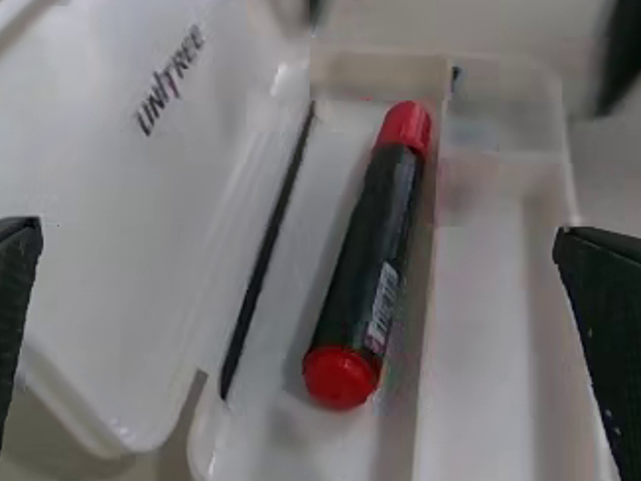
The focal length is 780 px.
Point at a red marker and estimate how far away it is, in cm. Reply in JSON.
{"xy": [357, 314], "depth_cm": 18.3}
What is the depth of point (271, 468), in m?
0.17
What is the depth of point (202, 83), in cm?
23.5
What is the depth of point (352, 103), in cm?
28.3
